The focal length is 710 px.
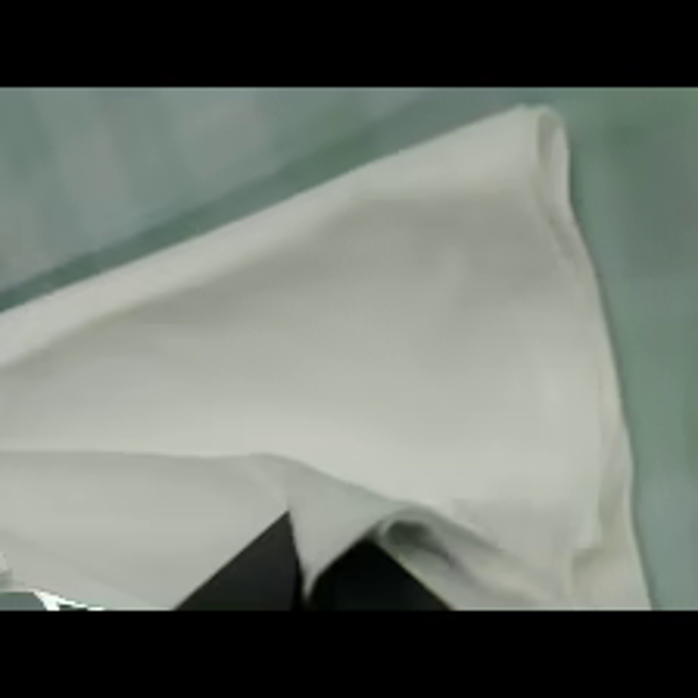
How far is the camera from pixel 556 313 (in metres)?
0.21

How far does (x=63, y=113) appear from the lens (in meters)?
0.31

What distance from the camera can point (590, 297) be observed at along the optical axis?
7.76 inches

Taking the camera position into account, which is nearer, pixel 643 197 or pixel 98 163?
pixel 643 197

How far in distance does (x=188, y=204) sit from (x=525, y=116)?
13.9 cm

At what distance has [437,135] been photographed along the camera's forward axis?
0.21 m

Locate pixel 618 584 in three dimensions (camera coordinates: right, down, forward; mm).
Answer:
(95, 59, 216)

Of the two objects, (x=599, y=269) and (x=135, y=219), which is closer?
(x=599, y=269)

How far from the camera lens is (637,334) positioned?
193mm

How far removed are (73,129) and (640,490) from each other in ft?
0.86

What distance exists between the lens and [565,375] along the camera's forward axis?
21.0 centimetres

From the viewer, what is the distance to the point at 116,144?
0.967 ft

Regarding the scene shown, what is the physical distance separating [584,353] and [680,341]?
2.5cm

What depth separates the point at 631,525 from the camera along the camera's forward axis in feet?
0.69

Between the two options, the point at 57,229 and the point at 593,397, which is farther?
the point at 57,229

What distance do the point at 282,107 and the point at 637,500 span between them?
0.17m

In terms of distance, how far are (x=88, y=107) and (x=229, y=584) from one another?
232 millimetres

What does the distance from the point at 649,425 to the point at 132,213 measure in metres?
0.22

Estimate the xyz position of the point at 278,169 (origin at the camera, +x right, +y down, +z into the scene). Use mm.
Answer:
(-8, -76, 249)

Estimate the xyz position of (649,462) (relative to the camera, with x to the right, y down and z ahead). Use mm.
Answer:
(98, 21, 202)

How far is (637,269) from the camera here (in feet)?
0.61
